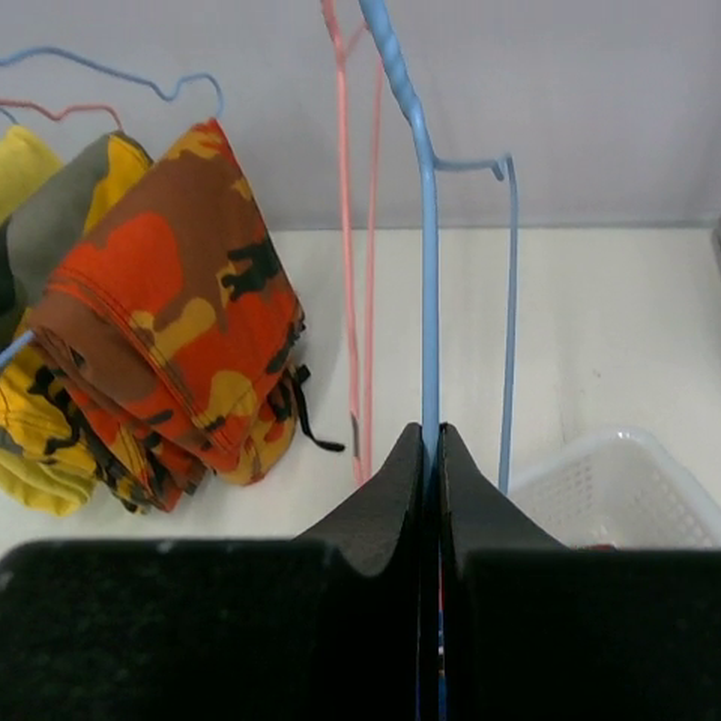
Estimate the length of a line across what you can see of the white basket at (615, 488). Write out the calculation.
Physical size ≈ 14.8 cm
Edge pixels: (511, 488), (702, 488)
Size in pixels = 702 - 511 = 191 px
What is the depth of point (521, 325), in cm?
69.3
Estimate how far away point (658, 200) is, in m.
0.753
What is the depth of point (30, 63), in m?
0.664
